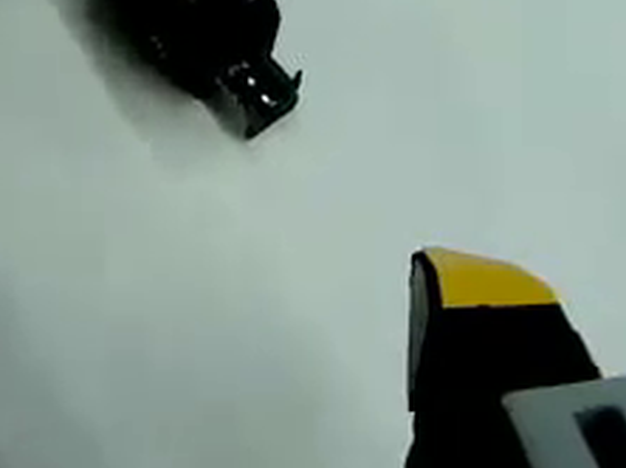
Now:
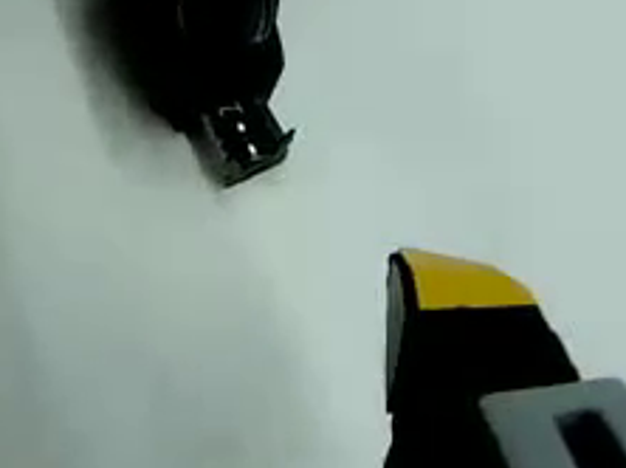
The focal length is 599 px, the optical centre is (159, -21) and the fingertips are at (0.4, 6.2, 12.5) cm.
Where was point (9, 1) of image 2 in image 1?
[7, 10]
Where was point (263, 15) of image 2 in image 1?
out of view
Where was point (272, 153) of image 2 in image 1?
[285, 99]
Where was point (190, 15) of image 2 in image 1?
out of view
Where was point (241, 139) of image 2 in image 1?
[254, 92]
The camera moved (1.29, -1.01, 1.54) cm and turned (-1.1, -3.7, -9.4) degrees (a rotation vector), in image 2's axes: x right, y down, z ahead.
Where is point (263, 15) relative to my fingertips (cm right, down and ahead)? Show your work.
Same point in image 1: out of view, so can't triangulate
Estimated depth ≈ 17.4 cm
Right of the camera = (x - centre x) * depth / focal length = (263 - 159) * 17.4 / 599 = 3.0 cm
Down from the camera = (y - centre y) * depth / focal length = (15 - (-21)) * 17.4 / 599 = 1.0 cm
Offset = (right, down, depth) - fingertips = (3.0, 1.0, 17.4) - (0.4, 6.2, 12.5) = (2.6, -5.2, 4.9) cm
Between the fingers? no
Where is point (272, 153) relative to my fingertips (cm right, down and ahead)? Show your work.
Same point in image 1: (285, 99)
Lens distortion: small
With the camera's turn undone = (285, 99) rotated by (1.1, 3.7, 9.4) degrees = (304, 111)
Disparity in y = 111 - 153 = -42 px
Pixels from centre = 111 - (-21) = 132 px
Depth = (focal length * move down - pixels from centre * move ahead) / disparity = (599 * (-1.01) - 132 * 1.54) / (-42) = (-604.99 - 203.28) / (-42) = -808.27 / (-42) = 19.2 cm
Right of the camera ≈ 3.8 cm
Down from the camera ≈ 5.8 cm
Offset = (right, down, depth) - fingertips = (3.8, 5.8, 19.2) - (0.4, 6.2, 12.5) = (3.4, -0.4, 6.7) cm
Between the fingers? no
